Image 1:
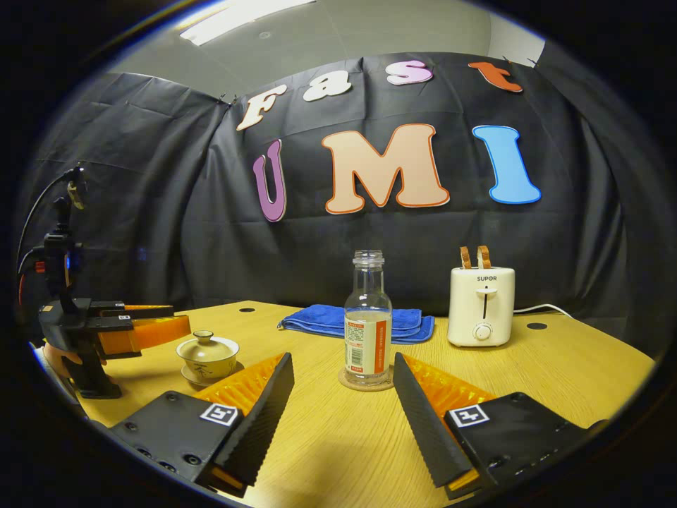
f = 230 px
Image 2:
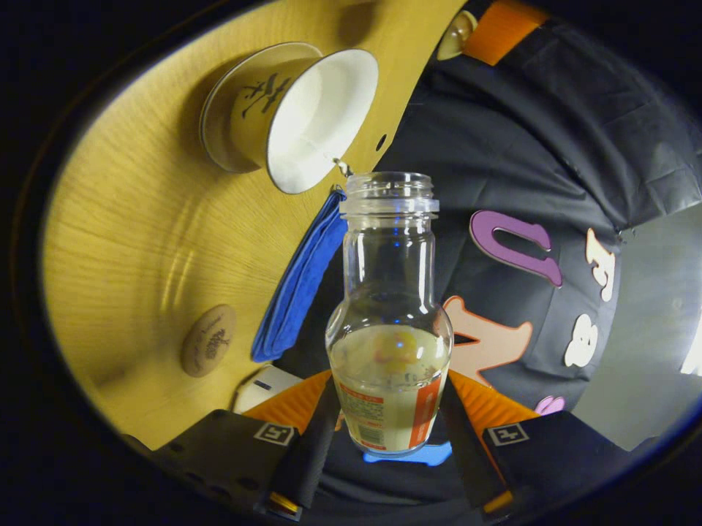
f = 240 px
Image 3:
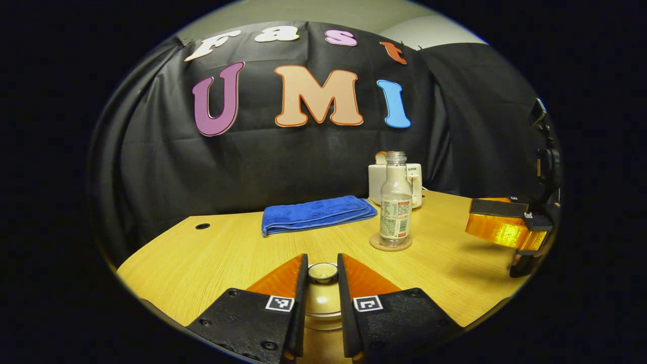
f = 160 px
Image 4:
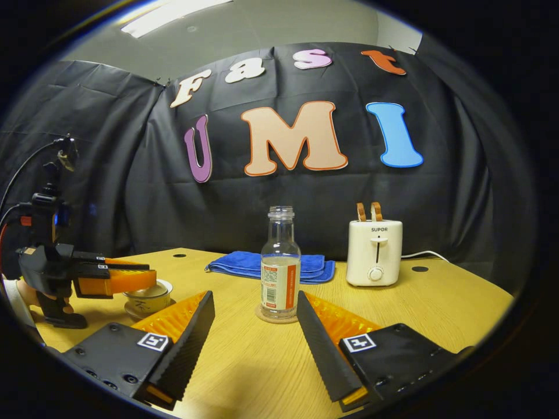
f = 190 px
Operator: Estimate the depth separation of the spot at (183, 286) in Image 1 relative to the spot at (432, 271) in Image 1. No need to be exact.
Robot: Around 202 mm.
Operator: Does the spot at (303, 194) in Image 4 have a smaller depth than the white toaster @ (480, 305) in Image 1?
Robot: Nope.
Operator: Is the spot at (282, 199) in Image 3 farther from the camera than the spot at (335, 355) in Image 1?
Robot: Yep.
